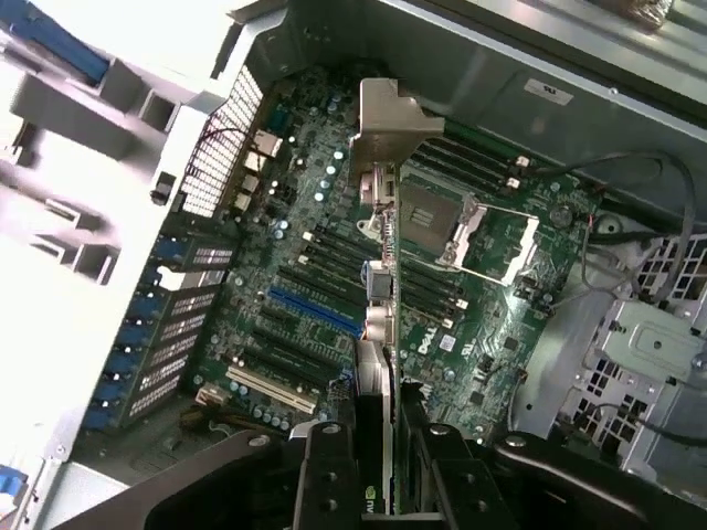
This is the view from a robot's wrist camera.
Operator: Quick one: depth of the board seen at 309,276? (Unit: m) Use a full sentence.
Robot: The board seen at 309,276 appears at a camera distance of 0.400 meters.
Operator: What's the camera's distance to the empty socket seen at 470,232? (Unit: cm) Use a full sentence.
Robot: Seen from the camera, the empty socket seen at 470,232 lies at a depth of 38.4 centimeters.
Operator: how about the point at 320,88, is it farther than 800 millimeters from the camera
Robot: no
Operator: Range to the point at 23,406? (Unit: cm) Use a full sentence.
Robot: The point at 23,406 lies at roughly 42.8 centimeters from the camera.
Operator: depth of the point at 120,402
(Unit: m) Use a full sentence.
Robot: The camera sees the point at 120,402 at a depth of 0.298 meters.
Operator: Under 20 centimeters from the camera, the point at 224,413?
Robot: no
